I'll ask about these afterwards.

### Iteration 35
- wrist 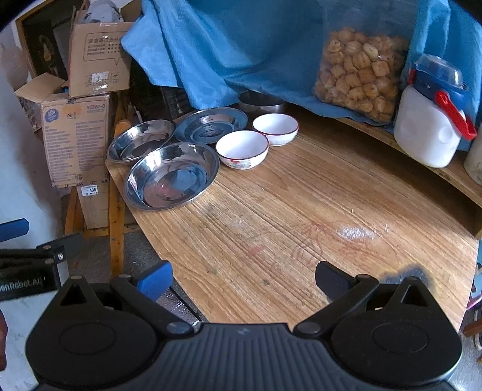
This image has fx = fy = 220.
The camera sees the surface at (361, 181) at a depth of 0.331 metres.
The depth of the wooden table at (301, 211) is 0.304 metres.

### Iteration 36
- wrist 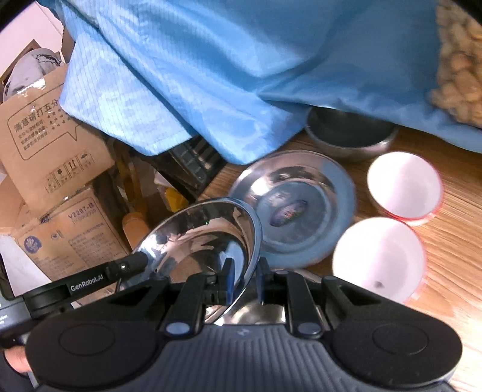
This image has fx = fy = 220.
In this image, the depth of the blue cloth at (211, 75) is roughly 0.263 metres.

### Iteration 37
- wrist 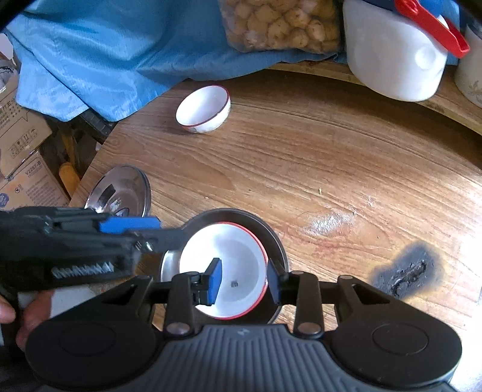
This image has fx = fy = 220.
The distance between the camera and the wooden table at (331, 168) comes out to 0.240 metres.
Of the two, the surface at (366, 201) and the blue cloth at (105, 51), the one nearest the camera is the surface at (366, 201).

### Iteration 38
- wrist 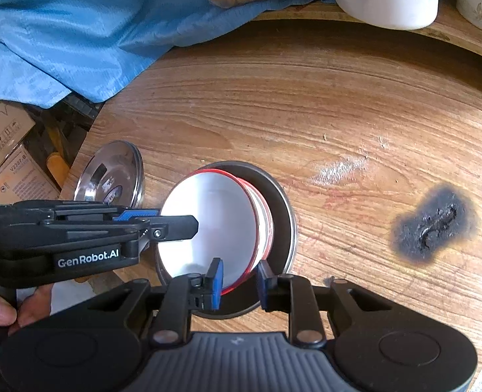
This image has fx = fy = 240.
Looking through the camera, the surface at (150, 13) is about 0.341 metres away.
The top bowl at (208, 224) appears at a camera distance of 0.164 metres.
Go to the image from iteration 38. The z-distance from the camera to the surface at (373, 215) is 0.185 metres.
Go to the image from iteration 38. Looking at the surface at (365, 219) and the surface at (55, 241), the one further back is the surface at (365, 219).
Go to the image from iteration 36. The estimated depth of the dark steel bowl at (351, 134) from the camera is 0.255 metres.
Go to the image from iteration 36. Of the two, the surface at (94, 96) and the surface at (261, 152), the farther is the surface at (261, 152).
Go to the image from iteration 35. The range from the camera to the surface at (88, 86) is 0.390 metres.
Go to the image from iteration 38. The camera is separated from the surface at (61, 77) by 0.337 metres.
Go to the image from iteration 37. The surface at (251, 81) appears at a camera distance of 0.335 metres.
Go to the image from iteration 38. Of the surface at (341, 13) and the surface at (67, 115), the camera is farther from the surface at (67, 115).
